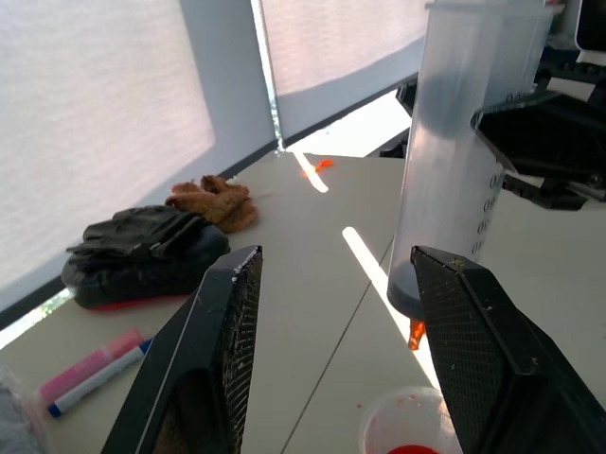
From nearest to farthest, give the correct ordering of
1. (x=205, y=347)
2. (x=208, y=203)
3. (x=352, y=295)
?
(x=205, y=347) → (x=352, y=295) → (x=208, y=203)

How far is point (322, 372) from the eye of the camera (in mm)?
375

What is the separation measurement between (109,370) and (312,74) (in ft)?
3.643

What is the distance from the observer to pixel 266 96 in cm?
114.6

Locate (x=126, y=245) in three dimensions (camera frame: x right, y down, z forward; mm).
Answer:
(-233, 23, 495)

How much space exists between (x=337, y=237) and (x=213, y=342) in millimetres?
519

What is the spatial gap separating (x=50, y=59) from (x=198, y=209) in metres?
0.371

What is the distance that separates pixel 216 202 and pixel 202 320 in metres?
0.572

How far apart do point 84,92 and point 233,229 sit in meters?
0.390

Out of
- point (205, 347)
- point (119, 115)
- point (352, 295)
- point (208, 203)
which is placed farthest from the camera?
point (119, 115)

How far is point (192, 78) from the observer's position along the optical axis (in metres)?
0.894

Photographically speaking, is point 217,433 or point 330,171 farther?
point 330,171

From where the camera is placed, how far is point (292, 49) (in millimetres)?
1147

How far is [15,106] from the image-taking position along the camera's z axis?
60.3 cm

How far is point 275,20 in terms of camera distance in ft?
3.478

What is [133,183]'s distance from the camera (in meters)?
0.821

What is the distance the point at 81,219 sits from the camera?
28.83 inches

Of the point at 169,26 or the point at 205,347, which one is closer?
the point at 205,347

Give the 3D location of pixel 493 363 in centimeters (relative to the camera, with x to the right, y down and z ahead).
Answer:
(3.2, 2.3, 6.3)

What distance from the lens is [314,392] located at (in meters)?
0.358

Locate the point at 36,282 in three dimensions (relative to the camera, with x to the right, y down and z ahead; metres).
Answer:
(-0.486, 0.099, 0.677)

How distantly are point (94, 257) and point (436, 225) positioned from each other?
1.529ft

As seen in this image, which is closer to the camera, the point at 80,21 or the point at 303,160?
the point at 80,21
